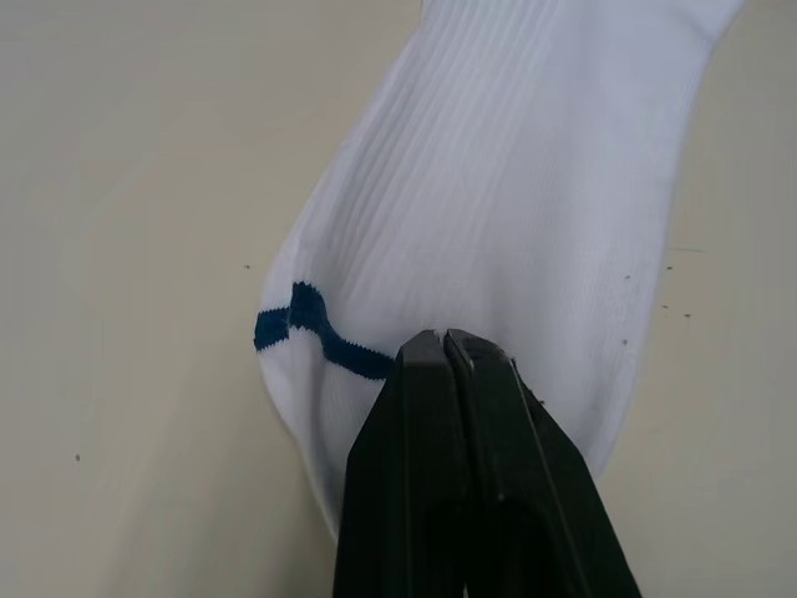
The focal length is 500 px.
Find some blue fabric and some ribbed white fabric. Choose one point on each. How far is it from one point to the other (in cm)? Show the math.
Blue fabric: pixel (305, 312), depth: about 10.2 cm
Ribbed white fabric: pixel (491, 204), depth: about 11.2 cm
Gap across the image: about 4.7 cm
Depth gap = 11.2 - 10.2 = 1.0 cm
Straight-line distance = sqrt(gap across the image^2 + depth gap^2) = sqrt(4.7^2 + 1.0^2) = 4.8 cm
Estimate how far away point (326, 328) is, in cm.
10.0
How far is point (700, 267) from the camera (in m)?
0.107
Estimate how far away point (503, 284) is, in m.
0.106
